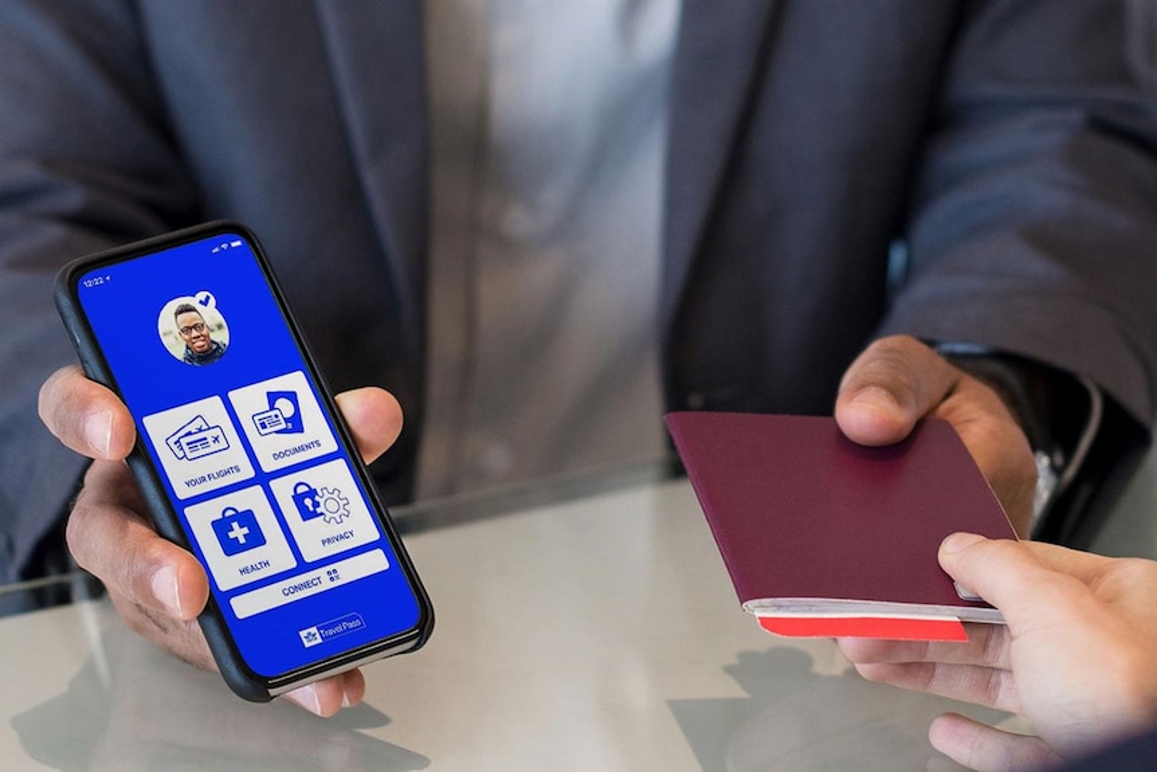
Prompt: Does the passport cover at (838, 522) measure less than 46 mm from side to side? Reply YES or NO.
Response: NO

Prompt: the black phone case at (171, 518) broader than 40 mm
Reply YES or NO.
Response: YES

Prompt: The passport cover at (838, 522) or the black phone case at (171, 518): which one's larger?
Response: the black phone case

